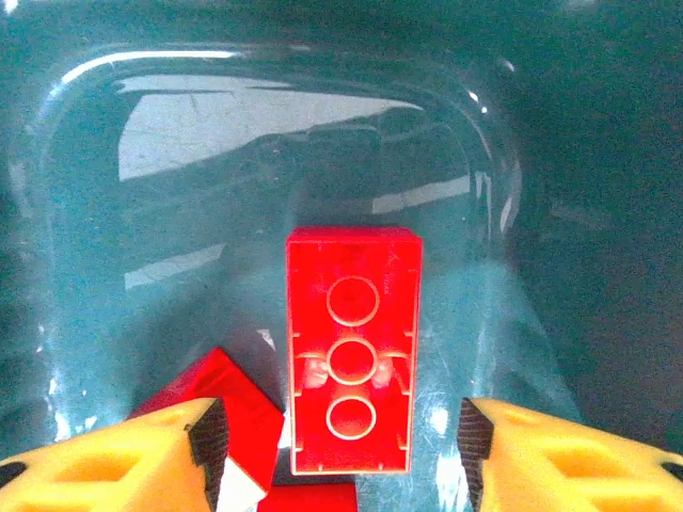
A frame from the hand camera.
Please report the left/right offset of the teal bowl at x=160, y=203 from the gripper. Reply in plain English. The left/right gap between the gripper fingers and the teal bowl at x=160, y=203 measures 5.0 centimeters left.
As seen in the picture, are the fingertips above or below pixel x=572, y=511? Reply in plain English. The fingertips appear above pixel x=572, y=511 in the picture.
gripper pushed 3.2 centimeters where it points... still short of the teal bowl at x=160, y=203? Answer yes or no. yes
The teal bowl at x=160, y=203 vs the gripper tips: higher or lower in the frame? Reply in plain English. The teal bowl at x=160, y=203 is higher in the frame.
